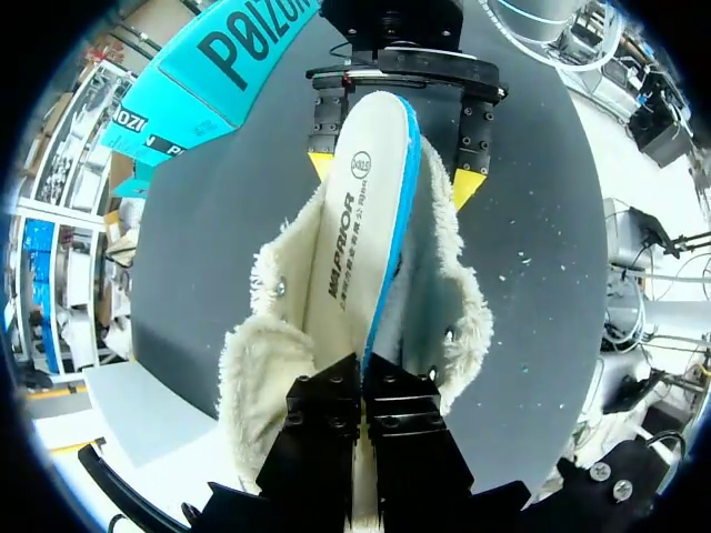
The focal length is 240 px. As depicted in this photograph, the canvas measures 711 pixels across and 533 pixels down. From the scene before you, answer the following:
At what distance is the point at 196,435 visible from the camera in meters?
0.164

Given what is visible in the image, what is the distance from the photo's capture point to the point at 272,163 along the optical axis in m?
0.205

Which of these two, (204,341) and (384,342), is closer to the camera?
(384,342)

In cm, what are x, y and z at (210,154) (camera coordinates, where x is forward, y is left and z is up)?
(23.5, 20.2, 15.7)

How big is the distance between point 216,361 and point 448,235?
0.252 m

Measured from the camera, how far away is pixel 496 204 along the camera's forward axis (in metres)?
0.156

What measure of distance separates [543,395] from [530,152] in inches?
8.36

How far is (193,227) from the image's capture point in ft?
0.749

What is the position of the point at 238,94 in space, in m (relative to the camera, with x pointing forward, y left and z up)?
(0.199, 0.156, 0.224)

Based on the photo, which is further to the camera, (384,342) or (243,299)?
(243,299)

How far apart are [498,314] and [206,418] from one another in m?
0.338

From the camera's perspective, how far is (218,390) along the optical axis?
0.675ft

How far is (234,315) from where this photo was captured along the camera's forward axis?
0.666 ft

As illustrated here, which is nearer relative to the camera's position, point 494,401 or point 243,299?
point 494,401

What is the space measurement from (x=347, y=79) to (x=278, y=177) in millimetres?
114

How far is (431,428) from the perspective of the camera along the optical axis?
0.206 ft

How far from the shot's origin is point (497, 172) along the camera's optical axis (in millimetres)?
156
